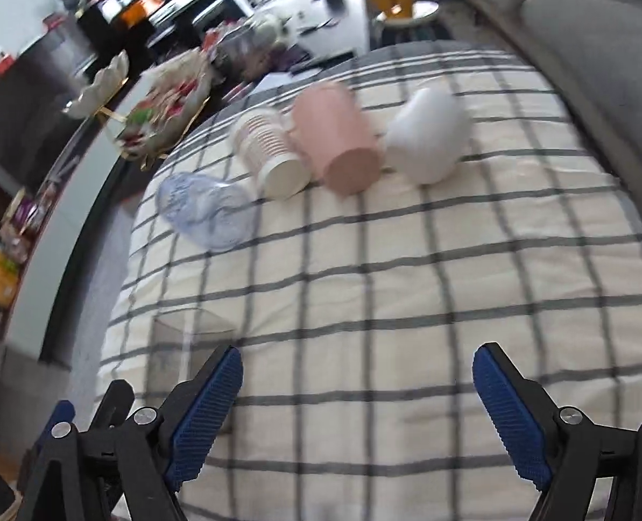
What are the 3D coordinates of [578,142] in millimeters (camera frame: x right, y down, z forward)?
(249, -118, 238)

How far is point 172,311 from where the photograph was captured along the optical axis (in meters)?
0.329

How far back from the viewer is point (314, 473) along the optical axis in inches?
7.84

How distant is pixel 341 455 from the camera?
200 mm

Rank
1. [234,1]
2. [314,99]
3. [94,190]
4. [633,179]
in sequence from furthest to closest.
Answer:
1. [234,1]
2. [94,190]
3. [633,179]
4. [314,99]

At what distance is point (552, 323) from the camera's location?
0.185m

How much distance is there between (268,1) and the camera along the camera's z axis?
3249mm

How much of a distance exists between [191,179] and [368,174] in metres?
0.178

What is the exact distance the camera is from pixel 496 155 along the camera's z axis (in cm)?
26.8

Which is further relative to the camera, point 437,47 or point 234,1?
point 234,1

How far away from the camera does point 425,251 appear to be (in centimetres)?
25.3

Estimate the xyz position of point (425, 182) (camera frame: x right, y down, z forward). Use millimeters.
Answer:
(88, -67, 268)

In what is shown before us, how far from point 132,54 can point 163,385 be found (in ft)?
8.256

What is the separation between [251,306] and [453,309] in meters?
0.172

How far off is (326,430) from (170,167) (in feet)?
1.528

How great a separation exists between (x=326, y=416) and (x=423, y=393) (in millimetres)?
70

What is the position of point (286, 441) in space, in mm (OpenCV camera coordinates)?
(-28, 133, 219)

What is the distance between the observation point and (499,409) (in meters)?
0.084

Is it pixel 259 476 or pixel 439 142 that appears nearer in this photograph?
pixel 259 476

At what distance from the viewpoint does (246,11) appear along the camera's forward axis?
100.21 inches

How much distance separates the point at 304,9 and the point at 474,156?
1.204 metres

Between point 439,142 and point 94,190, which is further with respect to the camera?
point 94,190

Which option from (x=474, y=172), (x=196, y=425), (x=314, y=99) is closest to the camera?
(x=196, y=425)
